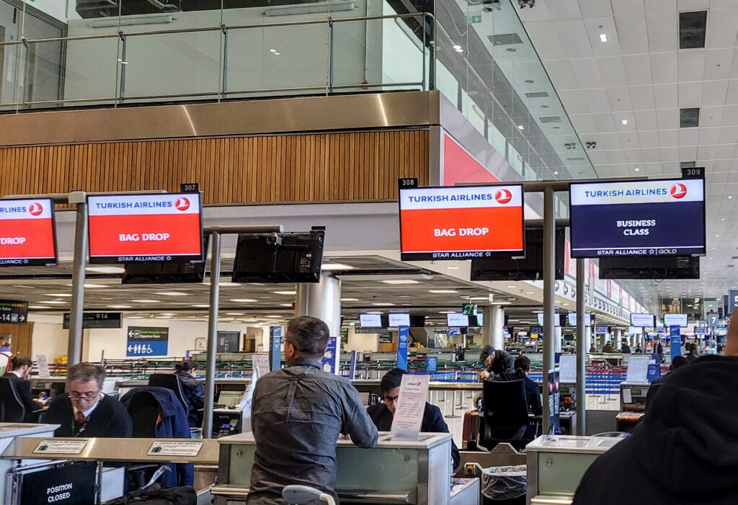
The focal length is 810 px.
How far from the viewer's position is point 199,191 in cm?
587

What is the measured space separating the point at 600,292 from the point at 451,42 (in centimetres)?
1412

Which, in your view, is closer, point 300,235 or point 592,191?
point 592,191

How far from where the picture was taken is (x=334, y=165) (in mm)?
9375

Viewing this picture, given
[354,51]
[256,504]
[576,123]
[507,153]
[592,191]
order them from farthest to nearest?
[576,123] → [507,153] → [354,51] → [592,191] → [256,504]

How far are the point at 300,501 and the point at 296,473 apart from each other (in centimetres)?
18

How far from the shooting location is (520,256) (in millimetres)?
5484

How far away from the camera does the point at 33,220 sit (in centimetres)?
621

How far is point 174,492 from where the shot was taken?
3.94m

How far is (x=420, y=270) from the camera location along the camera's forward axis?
1195 cm

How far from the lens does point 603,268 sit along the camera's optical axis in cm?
541

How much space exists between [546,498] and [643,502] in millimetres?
2270

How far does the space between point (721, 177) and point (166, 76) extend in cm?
1418

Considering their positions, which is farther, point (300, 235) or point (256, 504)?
point (300, 235)

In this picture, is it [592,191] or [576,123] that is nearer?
[592,191]

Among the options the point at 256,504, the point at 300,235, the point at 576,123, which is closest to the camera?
the point at 256,504

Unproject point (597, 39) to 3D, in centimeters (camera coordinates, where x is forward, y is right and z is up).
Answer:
(1185, 333, 310)

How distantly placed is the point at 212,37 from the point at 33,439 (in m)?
6.86

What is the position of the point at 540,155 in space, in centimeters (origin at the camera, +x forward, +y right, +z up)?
(1336, 283, 160)

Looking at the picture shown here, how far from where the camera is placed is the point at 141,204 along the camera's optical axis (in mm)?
5984

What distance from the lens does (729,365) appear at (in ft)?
3.89

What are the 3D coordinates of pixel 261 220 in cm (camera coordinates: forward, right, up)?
(952, -125, 38)

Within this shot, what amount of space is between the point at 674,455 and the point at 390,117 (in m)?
8.13
